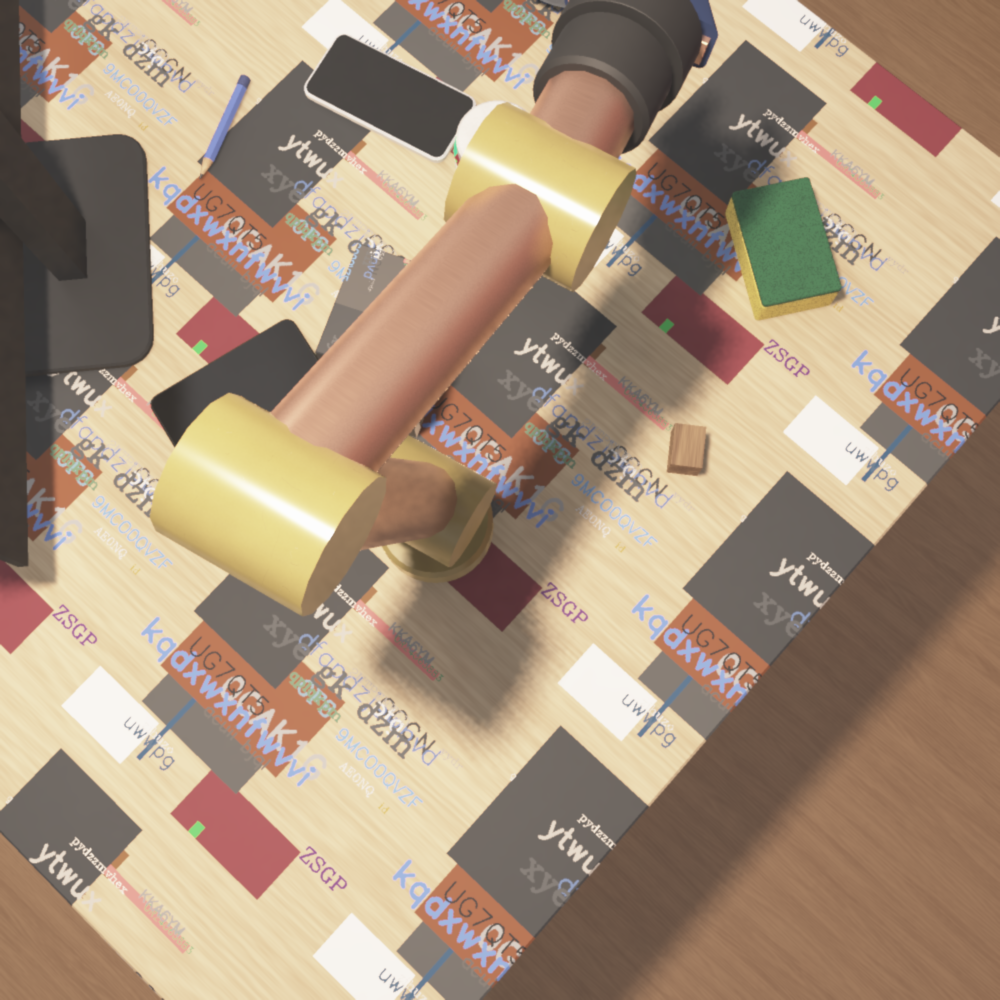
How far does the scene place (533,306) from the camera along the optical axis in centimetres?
109.7

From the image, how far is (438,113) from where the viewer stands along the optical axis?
1128 millimetres

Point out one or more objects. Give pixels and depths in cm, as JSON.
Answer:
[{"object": "sponge", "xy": [782, 248], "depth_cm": 106.4}]

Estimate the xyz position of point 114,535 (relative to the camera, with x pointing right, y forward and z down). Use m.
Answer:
(-0.327, 1.058, 0.030)

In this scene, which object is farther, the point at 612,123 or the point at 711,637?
the point at 711,637

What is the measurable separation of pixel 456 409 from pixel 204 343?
0.753 ft

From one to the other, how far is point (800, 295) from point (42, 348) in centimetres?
65.3

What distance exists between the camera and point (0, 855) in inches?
74.61

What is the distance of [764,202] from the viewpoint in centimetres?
107.3

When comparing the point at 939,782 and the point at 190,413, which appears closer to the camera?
the point at 190,413

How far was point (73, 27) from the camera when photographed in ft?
3.806

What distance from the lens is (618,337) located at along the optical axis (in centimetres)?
109.0

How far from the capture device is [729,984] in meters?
1.845

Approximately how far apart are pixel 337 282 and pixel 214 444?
0.586 meters

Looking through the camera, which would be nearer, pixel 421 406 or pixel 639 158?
pixel 421 406

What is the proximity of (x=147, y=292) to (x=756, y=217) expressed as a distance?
1.748 feet

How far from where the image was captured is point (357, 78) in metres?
1.137

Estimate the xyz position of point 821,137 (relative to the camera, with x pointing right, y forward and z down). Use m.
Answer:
(0.291, 1.128, -0.328)
